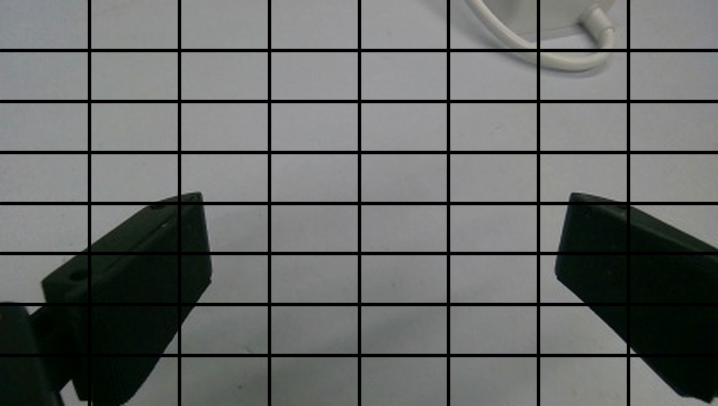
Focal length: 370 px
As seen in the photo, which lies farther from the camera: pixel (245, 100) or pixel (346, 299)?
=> pixel (245, 100)
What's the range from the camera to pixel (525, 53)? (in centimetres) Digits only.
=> 20.1
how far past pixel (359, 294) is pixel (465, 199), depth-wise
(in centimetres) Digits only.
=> 2.6
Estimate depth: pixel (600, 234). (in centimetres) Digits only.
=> 8.1
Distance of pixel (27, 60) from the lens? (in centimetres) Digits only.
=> 15.8
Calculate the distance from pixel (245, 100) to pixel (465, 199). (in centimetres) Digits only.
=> 10.6
